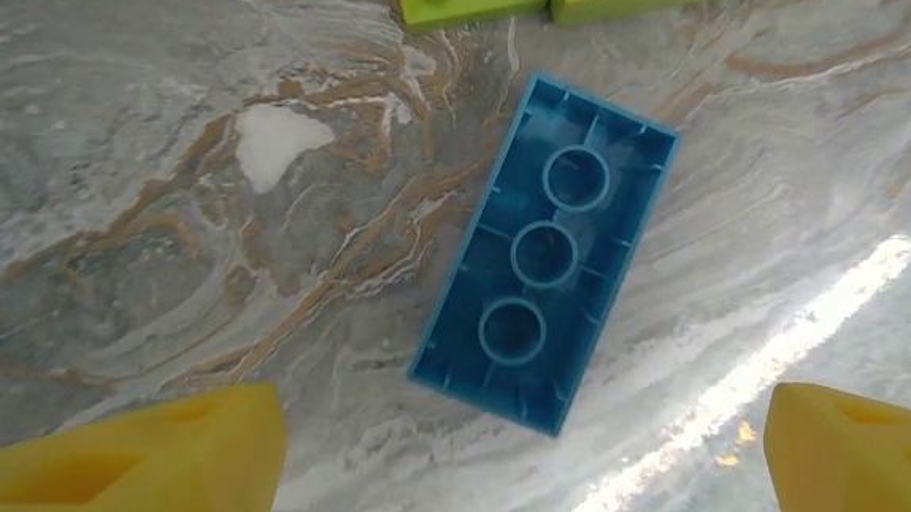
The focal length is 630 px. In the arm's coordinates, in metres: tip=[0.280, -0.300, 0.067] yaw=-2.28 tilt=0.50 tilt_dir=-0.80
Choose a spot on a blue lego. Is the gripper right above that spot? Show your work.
Blue lego: at (545, 271)
Going straight down, the gripper lands at: (517, 371)
Gap right in the image ≈ 0.006 m
Gap up in the image ≈ 0.019 m
Image right, in the arm's axes = (cos(yaw), sin(yaw)) = (cos(-2.28), sin(-2.28)) = (-0.651, -0.759)
Image up, in the arm's axes = (-sin(yaw), cos(yaw)) = (0.759, -0.651)
Move = gap right × image right + gap up × image up = 0.006 × (-0.651, -0.759) + 0.019 × (0.759, -0.651) = (0.011, -0.017) m
Goal = tip + move = (0.280, -0.300) + (0.011, -0.017) = (0.291, -0.317) m
Distance to move = √(0.011² + (-0.017)²) = 0.02025 m
Lined up (within 0.02 m)? 0.02025 ≥ 0.02, so no
